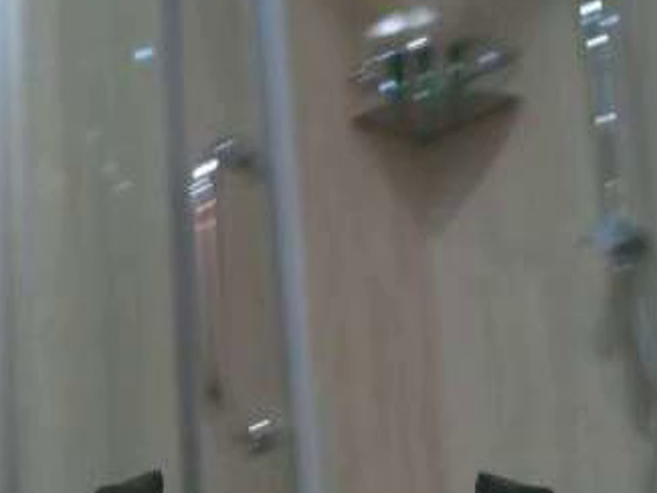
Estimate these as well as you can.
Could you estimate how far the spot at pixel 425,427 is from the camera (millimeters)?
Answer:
1172 mm
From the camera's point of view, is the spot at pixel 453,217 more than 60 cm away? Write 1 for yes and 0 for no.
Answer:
1
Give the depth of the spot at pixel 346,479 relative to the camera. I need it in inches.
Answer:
39.7 in
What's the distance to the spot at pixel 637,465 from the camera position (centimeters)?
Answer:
102.0 cm
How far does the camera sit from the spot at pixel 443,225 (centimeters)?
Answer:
128.3 cm
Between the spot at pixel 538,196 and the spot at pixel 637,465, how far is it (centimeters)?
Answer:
36.4 cm
